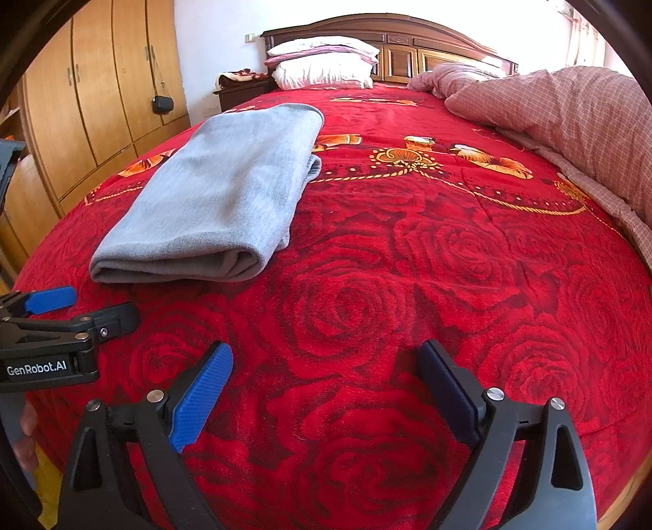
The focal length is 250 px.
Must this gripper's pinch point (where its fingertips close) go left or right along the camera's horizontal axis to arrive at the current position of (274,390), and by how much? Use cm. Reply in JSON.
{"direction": "left", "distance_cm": 2.3}

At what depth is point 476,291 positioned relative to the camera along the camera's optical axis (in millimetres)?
123

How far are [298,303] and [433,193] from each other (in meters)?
0.15

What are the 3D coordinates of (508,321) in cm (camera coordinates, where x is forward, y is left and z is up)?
(10.8, -9.8, -2.5)

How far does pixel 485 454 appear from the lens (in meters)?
0.04

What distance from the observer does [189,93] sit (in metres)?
1.69

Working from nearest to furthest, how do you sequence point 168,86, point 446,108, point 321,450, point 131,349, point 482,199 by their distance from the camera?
point 321,450 < point 131,349 < point 482,199 < point 446,108 < point 168,86

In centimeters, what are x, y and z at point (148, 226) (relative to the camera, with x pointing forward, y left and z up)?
(13.0, 11.6, 3.1)

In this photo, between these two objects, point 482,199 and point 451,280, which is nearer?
point 451,280

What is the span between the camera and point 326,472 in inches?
2.86

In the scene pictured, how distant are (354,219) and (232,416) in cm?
13.9

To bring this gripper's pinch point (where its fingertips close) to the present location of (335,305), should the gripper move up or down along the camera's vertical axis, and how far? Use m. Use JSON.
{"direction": "up", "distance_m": 0.021}

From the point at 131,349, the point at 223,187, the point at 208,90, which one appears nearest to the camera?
the point at 131,349

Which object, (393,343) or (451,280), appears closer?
(393,343)

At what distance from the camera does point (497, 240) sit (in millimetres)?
152

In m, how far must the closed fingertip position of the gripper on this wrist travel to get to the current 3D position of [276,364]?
0.04

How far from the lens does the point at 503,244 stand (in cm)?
15.0

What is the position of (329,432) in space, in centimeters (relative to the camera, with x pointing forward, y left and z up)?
(8.4, -0.1, -6.2)

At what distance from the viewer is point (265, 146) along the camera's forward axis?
16.2cm

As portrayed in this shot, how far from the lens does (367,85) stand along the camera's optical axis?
1.07 metres

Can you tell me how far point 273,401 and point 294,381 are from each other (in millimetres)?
13

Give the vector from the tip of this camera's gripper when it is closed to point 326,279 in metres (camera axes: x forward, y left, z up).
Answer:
(0.004, 0.001, 0.034)

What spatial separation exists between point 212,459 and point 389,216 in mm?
178

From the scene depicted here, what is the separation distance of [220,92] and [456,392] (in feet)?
6.77

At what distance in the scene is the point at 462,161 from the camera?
0.849ft

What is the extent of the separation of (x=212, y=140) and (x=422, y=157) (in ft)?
0.76

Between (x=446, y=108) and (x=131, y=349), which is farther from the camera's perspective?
(x=446, y=108)
